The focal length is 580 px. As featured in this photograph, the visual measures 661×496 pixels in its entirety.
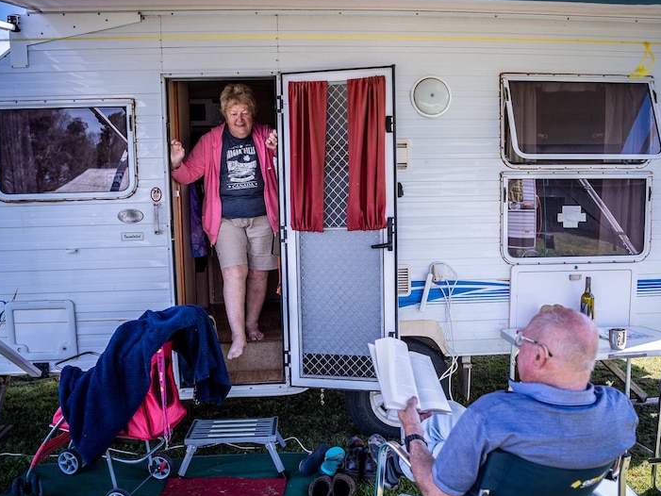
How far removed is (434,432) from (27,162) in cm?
319

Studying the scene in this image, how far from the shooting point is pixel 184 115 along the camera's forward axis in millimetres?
4831

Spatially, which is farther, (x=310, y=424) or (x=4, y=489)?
(x=310, y=424)

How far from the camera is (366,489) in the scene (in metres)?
3.44

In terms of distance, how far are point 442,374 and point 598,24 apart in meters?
2.74

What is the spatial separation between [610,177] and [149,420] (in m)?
3.44

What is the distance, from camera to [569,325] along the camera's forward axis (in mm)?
1800

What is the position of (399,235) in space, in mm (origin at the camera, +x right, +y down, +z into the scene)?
(481, -88, 4018)

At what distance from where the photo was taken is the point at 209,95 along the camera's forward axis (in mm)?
5712

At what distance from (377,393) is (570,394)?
237 centimetres

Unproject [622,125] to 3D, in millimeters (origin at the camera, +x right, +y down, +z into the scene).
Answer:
(2094, -874, 4076)

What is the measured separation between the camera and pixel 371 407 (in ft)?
13.4

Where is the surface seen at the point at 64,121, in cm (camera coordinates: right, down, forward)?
(-180, -86, 401)

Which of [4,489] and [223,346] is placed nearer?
[4,489]

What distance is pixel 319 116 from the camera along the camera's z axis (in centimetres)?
390

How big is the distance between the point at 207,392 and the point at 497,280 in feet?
6.93

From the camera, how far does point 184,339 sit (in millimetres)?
3464

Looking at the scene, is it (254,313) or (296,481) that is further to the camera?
(254,313)

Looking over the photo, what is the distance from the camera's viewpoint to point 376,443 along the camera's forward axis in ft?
12.2

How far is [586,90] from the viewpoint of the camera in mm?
4067

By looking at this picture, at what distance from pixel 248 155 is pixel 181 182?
531 millimetres
